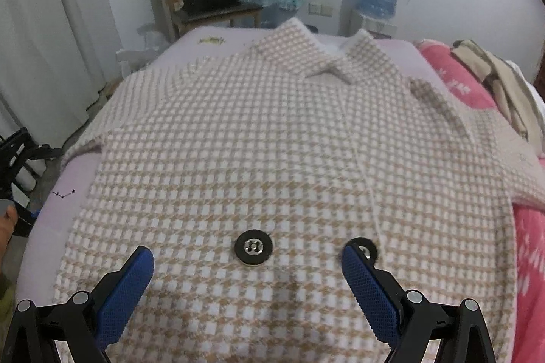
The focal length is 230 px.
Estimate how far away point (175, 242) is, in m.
0.17
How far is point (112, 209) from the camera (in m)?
0.19
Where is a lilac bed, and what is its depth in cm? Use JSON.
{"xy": [182, 50], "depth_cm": 41.2}
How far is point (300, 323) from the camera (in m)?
0.13
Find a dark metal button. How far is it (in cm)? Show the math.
Position in the image: (253, 247)
Opposite edges: (239, 235), (268, 258)
Span in the image = √((268 − 239)² + (258 − 235)²) = 37 px
Real span ≈ 2.7 cm
Distance = focal length × real span ÷ span in the image = 230 × 2.7 ÷ 37 = 16.8 cm
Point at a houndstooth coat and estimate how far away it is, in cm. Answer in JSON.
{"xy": [280, 149], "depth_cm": 21.5}
